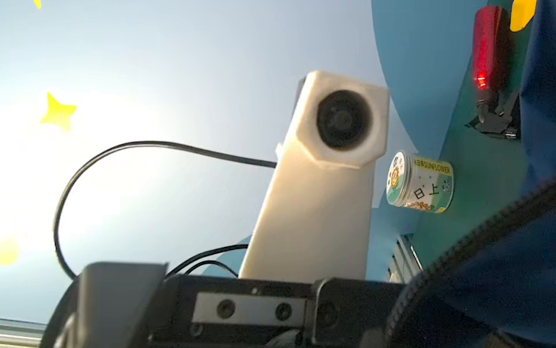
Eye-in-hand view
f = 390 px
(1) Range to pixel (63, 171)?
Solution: 749 millimetres
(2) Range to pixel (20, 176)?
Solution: 754 millimetres
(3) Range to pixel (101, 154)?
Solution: 730 millimetres
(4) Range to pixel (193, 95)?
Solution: 698 millimetres
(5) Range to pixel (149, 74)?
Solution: 692 millimetres
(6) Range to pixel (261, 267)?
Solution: 166 millimetres
